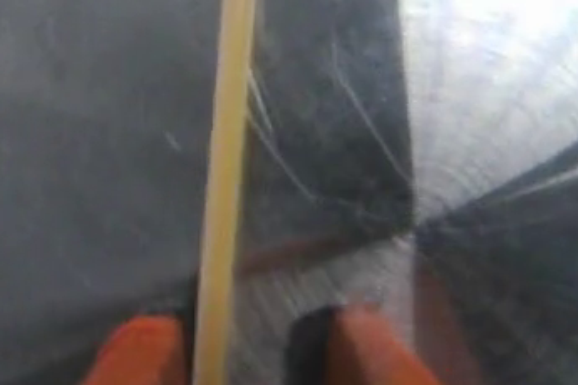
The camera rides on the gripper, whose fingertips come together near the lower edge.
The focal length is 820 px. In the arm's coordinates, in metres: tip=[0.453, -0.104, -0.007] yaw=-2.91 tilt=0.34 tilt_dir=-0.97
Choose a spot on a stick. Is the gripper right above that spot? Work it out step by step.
Stick: pixel (233, 84)
Where the gripper would land: (275, 344)
Error right in the picture ≈ -0.007 m
Error up in the picture ≈ 0.041 m
Picture right, in the arm's axes = (cos(yaw), sin(yaw)) = (cos(-2.91), sin(-2.91)) = (-0.973, -0.230)
Picture up, in the arm's axes = (-sin(yaw), cos(yaw)) = (0.230, -0.973)
Move = error right * picture right + error up * picture up = -0.007 * (-0.973, -0.230) + 0.041 * (0.230, -0.973) = (0.016, -0.038) m
Goal = tip + move = (0.453, -0.104) + (0.016, -0.038) = (0.469, -0.142) m
Length of the move = sqrt(0.016^2 + (-0.038)^2) = 0.041 m
Lined up (within 0.02 m)? 0.041 >= 0.02, so no
